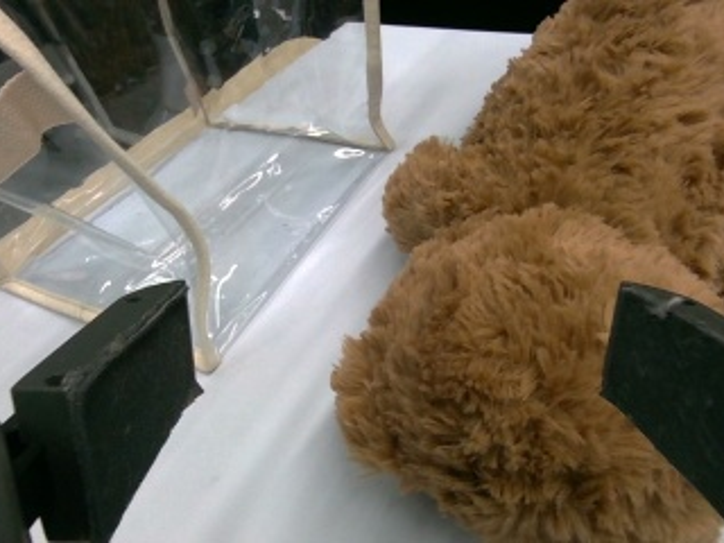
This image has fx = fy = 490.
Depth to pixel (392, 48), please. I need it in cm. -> 56.7
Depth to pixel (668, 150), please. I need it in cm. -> 16.1
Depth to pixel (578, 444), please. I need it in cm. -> 12.8
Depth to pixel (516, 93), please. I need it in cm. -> 20.2
